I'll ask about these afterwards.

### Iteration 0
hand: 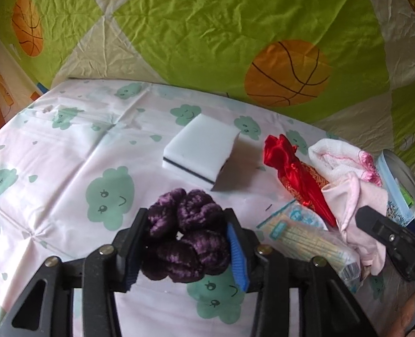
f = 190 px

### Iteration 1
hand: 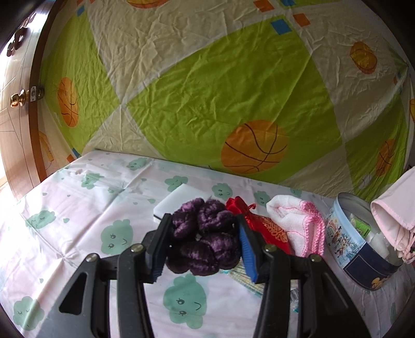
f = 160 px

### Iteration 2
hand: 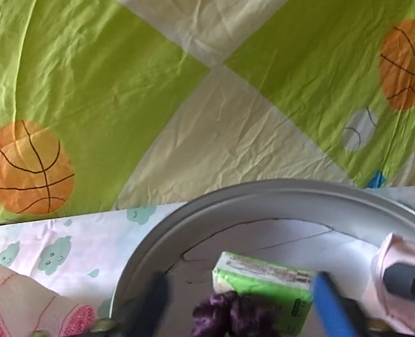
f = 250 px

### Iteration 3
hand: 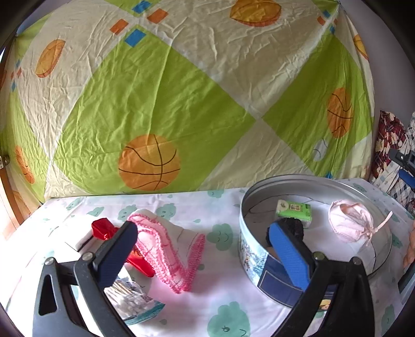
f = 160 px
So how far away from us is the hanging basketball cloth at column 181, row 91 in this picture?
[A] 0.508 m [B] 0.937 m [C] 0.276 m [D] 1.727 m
[C] 0.276 m
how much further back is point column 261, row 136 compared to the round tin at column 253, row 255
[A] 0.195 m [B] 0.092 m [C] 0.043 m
[A] 0.195 m
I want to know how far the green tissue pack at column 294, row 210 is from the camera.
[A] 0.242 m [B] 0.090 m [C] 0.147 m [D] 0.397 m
[A] 0.242 m
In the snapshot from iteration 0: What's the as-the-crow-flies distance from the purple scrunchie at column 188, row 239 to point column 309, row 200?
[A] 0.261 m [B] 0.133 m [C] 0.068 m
[B] 0.133 m
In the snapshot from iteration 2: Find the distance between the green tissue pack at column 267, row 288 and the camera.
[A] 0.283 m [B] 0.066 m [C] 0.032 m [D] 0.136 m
[D] 0.136 m
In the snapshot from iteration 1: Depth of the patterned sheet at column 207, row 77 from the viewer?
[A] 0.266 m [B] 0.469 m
[A] 0.266 m
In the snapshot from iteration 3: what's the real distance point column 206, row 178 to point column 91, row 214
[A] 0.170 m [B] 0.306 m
[B] 0.306 m
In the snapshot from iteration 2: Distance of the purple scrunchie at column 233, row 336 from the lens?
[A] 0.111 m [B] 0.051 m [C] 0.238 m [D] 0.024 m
[A] 0.111 m
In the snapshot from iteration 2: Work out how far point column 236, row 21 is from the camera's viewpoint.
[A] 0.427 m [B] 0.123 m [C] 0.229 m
[C] 0.229 m
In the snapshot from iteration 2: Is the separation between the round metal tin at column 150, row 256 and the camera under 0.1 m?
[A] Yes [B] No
[B] No
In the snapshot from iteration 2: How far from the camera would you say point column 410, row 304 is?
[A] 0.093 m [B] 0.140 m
[A] 0.093 m
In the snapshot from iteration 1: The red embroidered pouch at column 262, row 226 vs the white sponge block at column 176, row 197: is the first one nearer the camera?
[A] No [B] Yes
[B] Yes
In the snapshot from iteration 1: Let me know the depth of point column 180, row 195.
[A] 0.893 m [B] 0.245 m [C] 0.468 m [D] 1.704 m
[B] 0.245 m
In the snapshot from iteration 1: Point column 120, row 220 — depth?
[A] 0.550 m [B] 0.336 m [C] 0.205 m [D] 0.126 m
[C] 0.205 m
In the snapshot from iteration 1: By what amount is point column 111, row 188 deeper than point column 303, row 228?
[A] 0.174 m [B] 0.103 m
[B] 0.103 m
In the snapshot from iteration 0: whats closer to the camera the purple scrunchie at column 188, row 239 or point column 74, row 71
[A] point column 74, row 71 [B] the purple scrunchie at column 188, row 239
[B] the purple scrunchie at column 188, row 239
